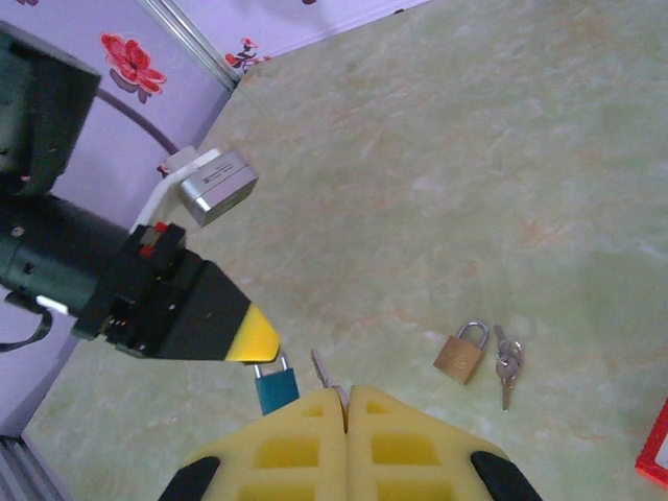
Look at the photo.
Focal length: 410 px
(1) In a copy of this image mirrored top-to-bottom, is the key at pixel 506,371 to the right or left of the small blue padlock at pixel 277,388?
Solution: Right
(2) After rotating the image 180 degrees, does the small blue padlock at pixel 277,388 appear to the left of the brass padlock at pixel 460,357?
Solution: No
